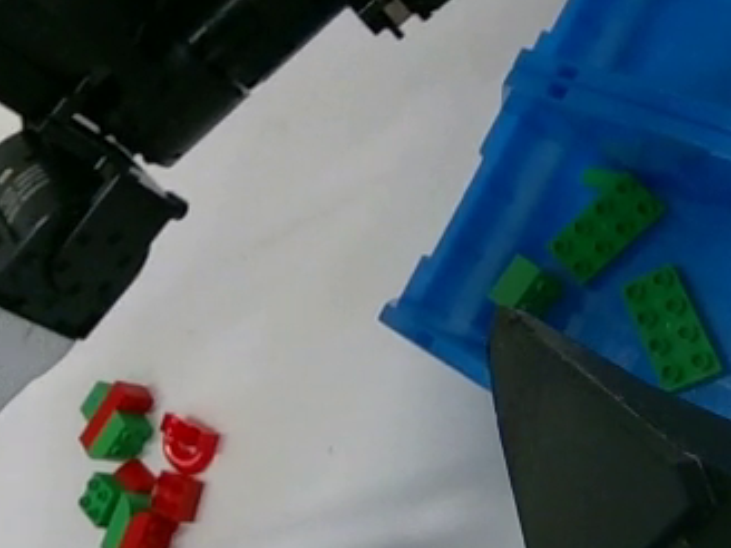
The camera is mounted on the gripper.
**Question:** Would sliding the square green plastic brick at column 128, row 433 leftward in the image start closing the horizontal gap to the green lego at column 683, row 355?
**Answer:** No

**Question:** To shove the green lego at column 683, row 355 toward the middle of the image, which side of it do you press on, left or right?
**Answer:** Right

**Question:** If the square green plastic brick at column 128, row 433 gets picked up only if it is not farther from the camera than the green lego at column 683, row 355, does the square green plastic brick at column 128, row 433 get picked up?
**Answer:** No

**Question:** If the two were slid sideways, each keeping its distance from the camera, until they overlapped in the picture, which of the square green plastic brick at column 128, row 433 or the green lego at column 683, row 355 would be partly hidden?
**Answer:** The square green plastic brick

